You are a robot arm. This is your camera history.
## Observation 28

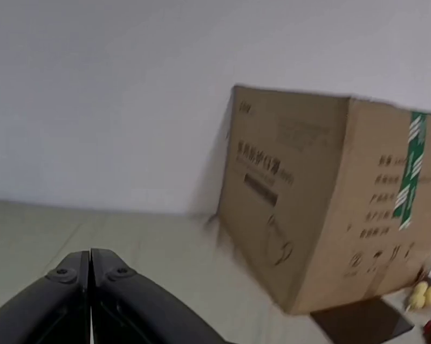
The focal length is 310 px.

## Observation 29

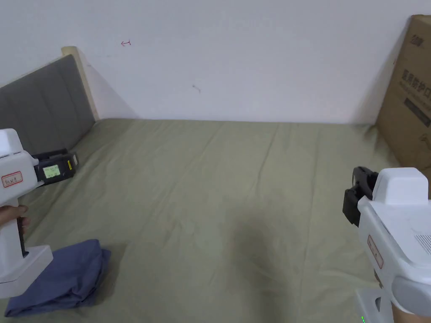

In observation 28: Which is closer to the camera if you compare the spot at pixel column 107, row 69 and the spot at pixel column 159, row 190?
spot at pixel column 107, row 69
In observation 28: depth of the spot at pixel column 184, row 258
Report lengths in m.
0.878
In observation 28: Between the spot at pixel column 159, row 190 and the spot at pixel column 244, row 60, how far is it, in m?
0.580
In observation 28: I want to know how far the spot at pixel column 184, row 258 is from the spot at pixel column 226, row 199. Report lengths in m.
0.355
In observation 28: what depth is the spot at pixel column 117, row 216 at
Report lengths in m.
1.055
